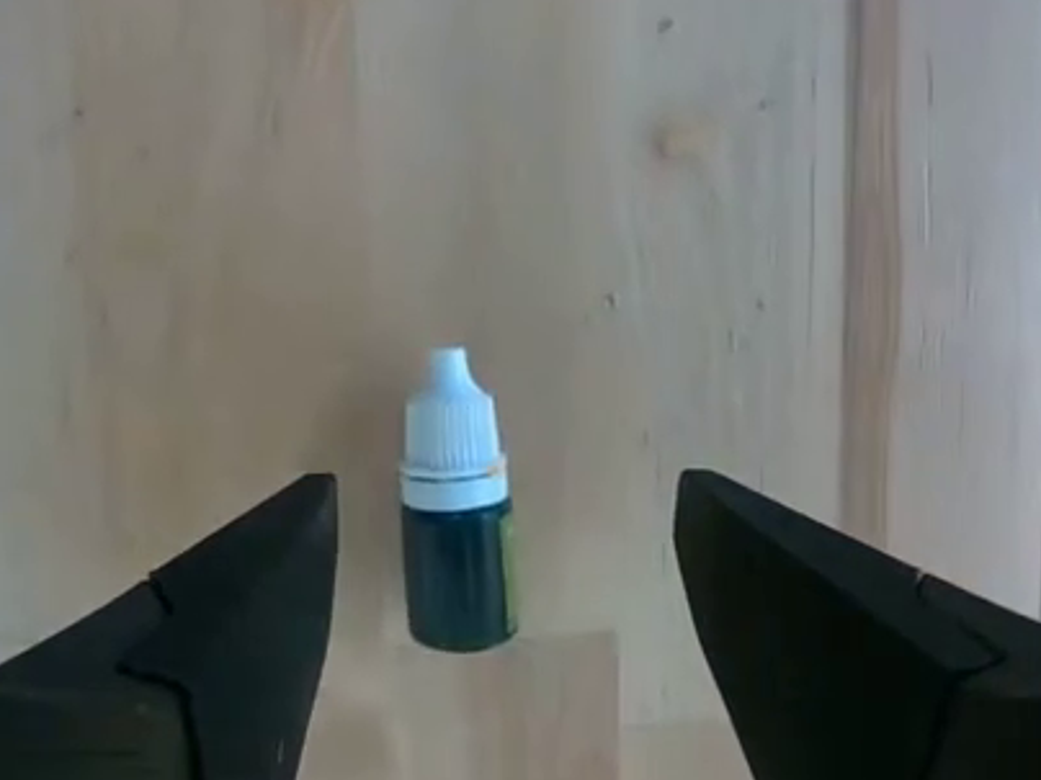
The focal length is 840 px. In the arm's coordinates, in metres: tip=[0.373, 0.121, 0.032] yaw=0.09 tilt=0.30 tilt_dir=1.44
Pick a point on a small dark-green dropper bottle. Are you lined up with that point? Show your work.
Small dark-green dropper bottle: pixel (462, 505)
Where the gripper would land: (504, 479)
Error right in the picture ~ -0.007 m
Error up in the picture ~ -0.004 m
Picture right, in the arm's axes = (cos(yaw), sin(yaw)) = (cos(0.09), sin(0.09)) = (0.996, 0.090)
Picture up, in the arm's axes = (-sin(yaw), cos(yaw)) = (-0.090, 0.996)
Move = error right * picture right + error up * picture up = -0.007 * (0.996, 0.090) + (-0.004) * (-0.090, 0.996) = (-0.007, -0.005) m
New position = tip + move = (0.373, 0.121) + (-0.007, -0.005) = (0.366, 0.116) m
Length of the move = sqrt((-0.007)**2 + (-0.005)**2) = 0.009 m
Lined up (within 0.02 m)? 0.009 < 0.02, so yes
